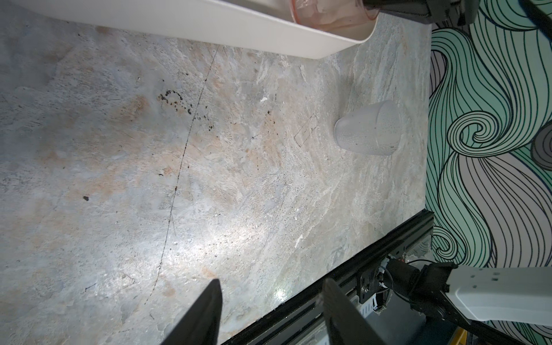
> Quick one: depth of the point at 190,37?
A. 67.6 cm B. 28.2 cm C. 18.2 cm D. 43.7 cm
C. 18.2 cm
> I'm trying to figure out if the point at 432,88 or the point at 77,288 is closer to the camera. Which?
A. the point at 432,88 B. the point at 77,288
B. the point at 77,288
> distance camera the point at 237,279
A. 43.2 cm B. 73.1 cm C. 25.5 cm
C. 25.5 cm
> Figure out whether the point at 456,162 or the point at 422,42 is nearer the camera.
A. the point at 456,162 B. the point at 422,42
B. the point at 422,42
